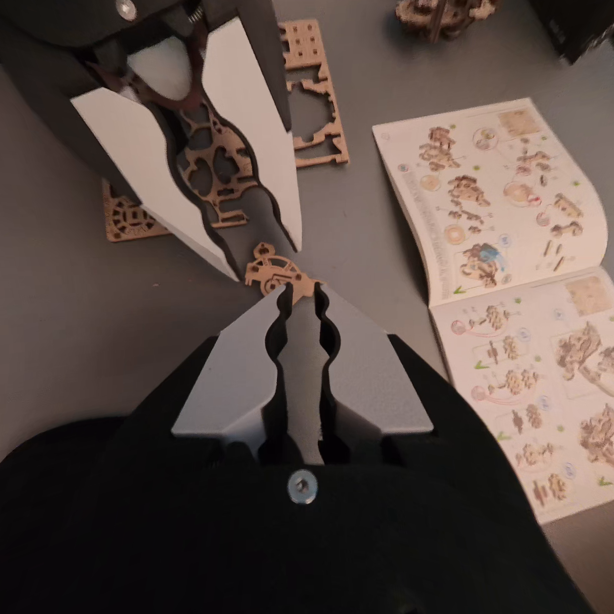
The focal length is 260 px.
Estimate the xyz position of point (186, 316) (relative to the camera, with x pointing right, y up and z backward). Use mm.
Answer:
(-84, -7, -179)

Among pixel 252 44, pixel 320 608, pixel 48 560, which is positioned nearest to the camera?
pixel 320 608

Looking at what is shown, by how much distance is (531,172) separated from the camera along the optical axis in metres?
0.20

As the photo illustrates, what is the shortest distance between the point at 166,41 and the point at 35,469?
22.4cm

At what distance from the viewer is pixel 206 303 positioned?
18.1cm

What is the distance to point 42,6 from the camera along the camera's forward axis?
8.3cm

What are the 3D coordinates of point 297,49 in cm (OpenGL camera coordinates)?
(-0.7, 20.8, -20.8)

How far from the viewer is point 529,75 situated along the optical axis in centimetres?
22.2

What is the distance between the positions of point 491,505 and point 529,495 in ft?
0.61

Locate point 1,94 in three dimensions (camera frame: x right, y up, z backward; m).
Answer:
(-0.232, 0.161, -0.196)

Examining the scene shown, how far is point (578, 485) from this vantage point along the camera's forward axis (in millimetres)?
174

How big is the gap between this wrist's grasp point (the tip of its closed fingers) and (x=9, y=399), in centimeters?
20.3

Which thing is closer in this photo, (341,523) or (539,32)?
(341,523)

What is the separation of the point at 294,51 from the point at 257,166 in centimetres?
16.0

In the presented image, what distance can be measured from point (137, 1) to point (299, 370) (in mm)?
181

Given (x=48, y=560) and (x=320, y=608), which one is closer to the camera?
(x=320, y=608)

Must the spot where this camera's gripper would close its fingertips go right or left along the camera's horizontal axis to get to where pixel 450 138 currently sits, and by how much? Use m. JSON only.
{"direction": "right", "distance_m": 0.116}

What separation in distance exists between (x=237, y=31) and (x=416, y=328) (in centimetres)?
18.4

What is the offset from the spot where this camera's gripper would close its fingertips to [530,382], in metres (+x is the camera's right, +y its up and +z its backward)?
(0.160, -0.067, -0.029)

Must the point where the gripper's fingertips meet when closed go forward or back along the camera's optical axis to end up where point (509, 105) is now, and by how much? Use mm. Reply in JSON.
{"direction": "forward", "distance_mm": 63}

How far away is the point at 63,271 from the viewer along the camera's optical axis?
7.05 inches

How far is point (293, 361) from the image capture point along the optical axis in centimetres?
17.8

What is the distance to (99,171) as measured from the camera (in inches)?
4.41

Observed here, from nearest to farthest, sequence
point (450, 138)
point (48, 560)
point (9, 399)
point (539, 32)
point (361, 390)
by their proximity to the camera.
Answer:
1. point (361, 390)
2. point (48, 560)
3. point (9, 399)
4. point (450, 138)
5. point (539, 32)

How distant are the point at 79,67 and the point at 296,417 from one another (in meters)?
0.20

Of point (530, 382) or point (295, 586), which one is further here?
point (530, 382)

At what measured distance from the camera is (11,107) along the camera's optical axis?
7.66 inches
